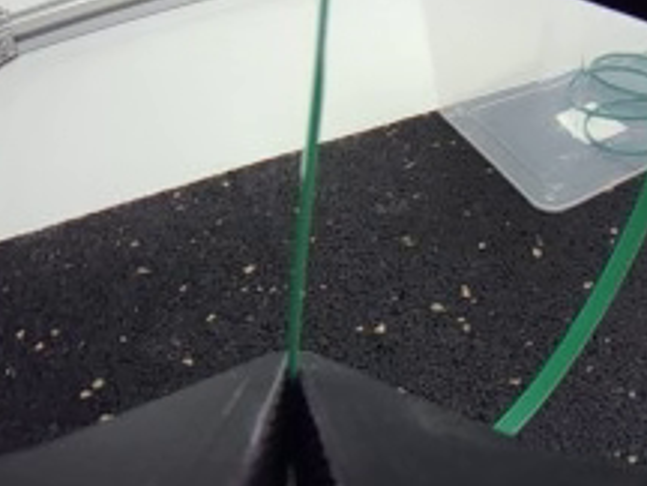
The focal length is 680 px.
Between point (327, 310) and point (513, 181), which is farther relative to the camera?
point (513, 181)

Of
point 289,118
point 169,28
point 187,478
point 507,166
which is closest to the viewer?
point 187,478

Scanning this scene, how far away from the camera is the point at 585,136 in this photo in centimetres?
43.6

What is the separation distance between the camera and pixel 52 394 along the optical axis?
32.8cm

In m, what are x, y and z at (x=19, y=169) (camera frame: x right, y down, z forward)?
(-0.238, -0.055, 0.495)

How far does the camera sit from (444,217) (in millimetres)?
397

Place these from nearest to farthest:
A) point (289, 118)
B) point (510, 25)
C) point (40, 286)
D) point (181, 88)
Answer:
point (510, 25), point (40, 286), point (289, 118), point (181, 88)

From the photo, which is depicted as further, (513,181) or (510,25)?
(513,181)

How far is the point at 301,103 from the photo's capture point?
52.4 cm

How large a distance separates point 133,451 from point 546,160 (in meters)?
0.406

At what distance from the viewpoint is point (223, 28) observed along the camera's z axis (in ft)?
2.133

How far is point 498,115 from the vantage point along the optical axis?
45.6 cm

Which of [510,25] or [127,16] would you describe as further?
[127,16]

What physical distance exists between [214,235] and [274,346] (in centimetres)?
9.5

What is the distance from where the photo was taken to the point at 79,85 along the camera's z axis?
59.6 cm

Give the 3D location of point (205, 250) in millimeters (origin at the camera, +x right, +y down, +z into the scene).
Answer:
(-70, 5, 398)

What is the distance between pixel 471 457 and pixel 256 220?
0.361 meters

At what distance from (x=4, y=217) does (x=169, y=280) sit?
0.162 meters

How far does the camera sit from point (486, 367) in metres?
0.318

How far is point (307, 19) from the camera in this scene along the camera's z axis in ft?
2.111

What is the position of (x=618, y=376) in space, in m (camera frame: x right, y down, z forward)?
(0.141, 0.066, 0.302)

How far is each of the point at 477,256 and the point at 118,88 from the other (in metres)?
0.369

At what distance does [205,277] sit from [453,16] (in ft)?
0.698
